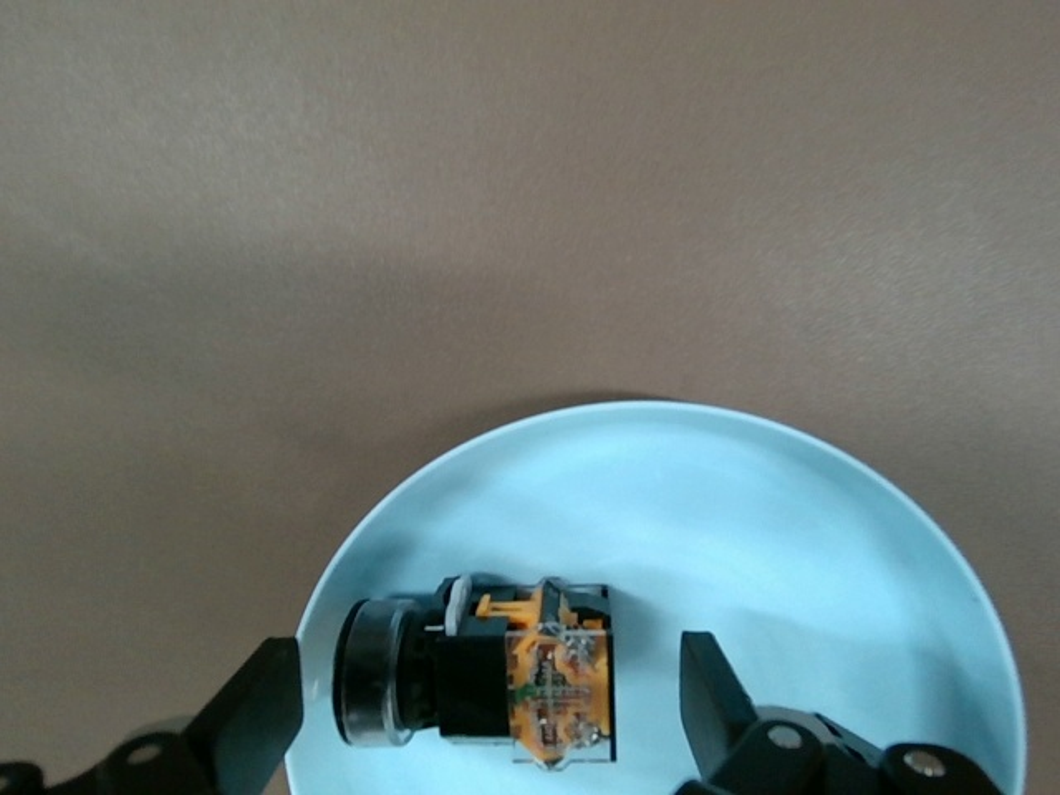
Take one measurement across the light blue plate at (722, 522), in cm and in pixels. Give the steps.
Physical size ~ 16.3 cm
Edges: (312, 598), (987, 598)
Size in pixels = 987 - 312 = 675 px
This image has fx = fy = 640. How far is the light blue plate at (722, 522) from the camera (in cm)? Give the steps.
Depth = focal length * physical size / size in pixels = 640 * 16.3 / 675 = 15.5 cm
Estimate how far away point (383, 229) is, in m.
0.165
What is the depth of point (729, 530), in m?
0.168
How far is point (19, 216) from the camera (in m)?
0.172
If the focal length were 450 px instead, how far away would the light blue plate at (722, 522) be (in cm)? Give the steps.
Depth = focal length * physical size / size in pixels = 450 * 16.3 / 675 = 10.9 cm
